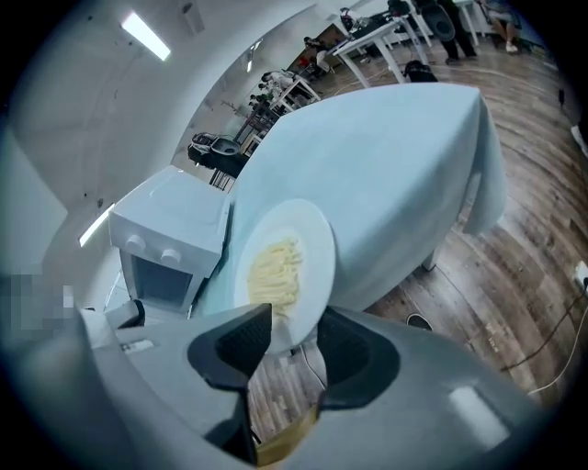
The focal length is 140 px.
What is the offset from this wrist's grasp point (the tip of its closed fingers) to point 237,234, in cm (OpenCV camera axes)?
(-12.4, -5.5, 18.5)

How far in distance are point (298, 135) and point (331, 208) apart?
0.723ft

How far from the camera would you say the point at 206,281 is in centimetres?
37.2

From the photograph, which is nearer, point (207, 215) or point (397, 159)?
point (397, 159)

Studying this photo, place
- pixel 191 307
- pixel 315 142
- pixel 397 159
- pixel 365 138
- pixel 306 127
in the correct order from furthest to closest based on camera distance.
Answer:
pixel 191 307
pixel 306 127
pixel 315 142
pixel 365 138
pixel 397 159

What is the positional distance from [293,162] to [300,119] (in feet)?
0.599

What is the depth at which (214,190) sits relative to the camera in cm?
42.7

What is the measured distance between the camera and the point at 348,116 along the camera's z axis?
0.137 m

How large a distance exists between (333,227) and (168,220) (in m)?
0.298

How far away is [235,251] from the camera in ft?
0.868

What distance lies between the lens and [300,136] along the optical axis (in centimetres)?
22.7

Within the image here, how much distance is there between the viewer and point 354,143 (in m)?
0.115

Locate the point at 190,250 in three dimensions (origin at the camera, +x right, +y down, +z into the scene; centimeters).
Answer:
(-20.0, 2.8, 22.4)

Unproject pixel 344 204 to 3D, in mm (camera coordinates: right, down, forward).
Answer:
(37, -24, 101)

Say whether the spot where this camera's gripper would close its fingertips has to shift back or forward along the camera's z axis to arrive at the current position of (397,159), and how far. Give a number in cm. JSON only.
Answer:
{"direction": "back", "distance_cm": 2.9}

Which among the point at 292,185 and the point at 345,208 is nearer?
the point at 345,208

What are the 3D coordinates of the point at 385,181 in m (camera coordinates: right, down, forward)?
(0.059, -0.036, 0.081)

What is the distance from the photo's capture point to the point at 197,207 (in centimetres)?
30.1

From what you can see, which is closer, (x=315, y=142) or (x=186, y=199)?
(x=315, y=142)

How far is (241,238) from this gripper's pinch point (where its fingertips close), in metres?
0.194

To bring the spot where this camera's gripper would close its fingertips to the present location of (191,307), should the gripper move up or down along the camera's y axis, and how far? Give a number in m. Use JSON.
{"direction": "down", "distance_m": 0.218}

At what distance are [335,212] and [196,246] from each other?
0.253 meters

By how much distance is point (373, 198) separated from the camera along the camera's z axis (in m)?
0.084

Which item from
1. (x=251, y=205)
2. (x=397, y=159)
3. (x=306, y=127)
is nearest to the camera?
(x=397, y=159)

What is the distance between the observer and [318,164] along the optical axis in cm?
14.8

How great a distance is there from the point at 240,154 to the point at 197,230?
2224mm

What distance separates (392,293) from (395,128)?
2.434 ft
